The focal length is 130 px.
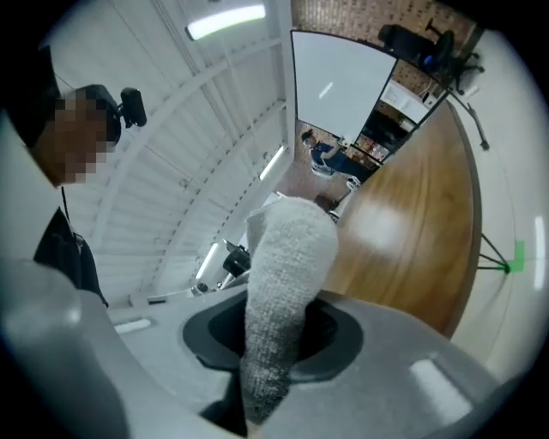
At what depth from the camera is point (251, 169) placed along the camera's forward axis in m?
3.50

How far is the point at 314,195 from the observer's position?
6161 mm

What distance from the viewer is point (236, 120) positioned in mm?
2060

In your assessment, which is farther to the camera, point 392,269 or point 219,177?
point 219,177

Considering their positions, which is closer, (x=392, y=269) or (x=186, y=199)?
(x=392, y=269)

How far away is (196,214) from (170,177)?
2.967 feet

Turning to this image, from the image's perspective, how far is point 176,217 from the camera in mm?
2112

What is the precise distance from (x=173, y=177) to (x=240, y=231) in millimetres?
2688

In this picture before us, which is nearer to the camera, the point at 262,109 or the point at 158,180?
the point at 158,180

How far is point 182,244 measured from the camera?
2586 mm

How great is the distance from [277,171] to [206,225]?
288.9 centimetres

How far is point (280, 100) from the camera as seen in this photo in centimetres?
257.3

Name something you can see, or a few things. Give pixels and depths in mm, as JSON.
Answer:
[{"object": "cloth", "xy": [287, 284], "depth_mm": 66}]

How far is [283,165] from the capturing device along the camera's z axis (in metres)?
4.45

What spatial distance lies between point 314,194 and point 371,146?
4.04m

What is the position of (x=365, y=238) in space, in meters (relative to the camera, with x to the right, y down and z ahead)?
(0.216, 0.045, 0.278)

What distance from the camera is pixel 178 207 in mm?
2071

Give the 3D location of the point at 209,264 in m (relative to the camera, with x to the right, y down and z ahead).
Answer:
(-2.149, 1.411, 3.760)
